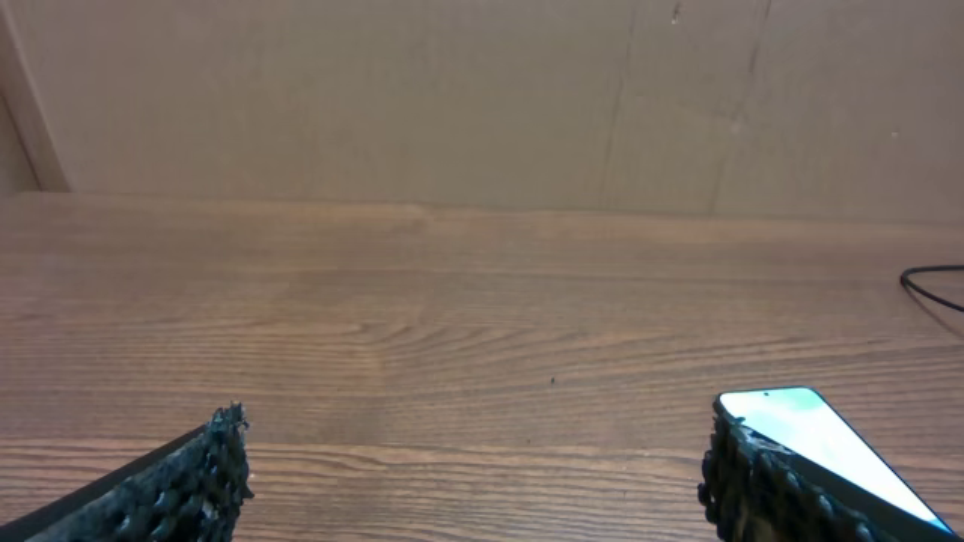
The sideways correction needed to align the end effector with the phone seen at (788, 414) is 20.2 centimeters to the right.
Only counting the approach direction, the phone seen at (788, 414) is forward of the fingertip plane by 17.7 centimeters.
